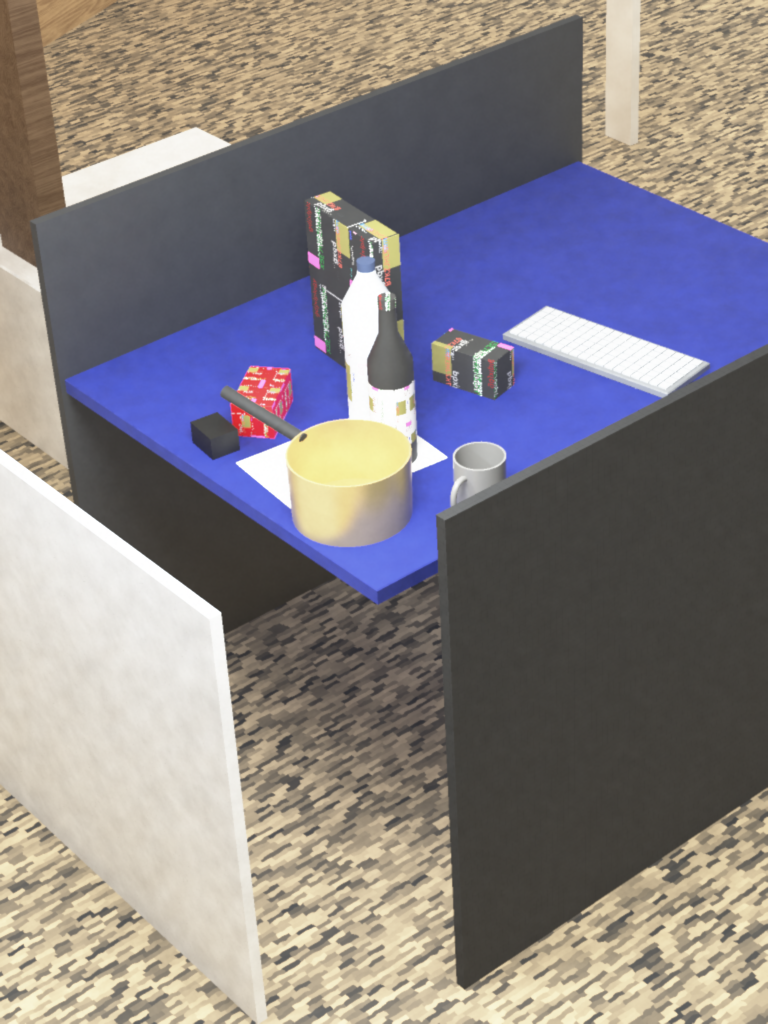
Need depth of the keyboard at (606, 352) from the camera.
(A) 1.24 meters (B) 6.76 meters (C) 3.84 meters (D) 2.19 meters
(C) 3.84 meters
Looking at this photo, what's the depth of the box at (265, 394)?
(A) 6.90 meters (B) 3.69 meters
(B) 3.69 meters
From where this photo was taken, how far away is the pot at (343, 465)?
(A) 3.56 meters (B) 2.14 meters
(A) 3.56 meters
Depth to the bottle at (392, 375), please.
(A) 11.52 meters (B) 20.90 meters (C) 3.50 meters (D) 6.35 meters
(C) 3.50 meters
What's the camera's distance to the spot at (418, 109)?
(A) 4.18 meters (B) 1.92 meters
(A) 4.18 meters
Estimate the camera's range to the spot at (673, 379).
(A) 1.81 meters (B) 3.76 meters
(B) 3.76 meters
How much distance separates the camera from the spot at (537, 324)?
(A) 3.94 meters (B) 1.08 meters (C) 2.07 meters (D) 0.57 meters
(A) 3.94 meters
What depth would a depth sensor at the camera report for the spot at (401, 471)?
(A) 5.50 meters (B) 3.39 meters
(B) 3.39 meters
